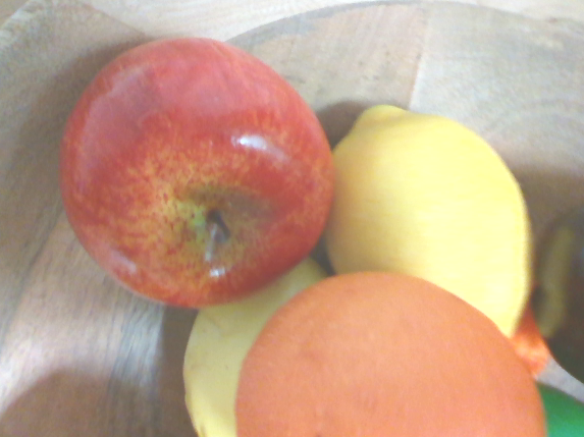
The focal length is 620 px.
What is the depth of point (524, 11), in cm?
19.5
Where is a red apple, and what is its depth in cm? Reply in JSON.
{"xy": [198, 161], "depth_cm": 15.4}
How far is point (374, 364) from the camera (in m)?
0.138
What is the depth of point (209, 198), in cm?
15.9
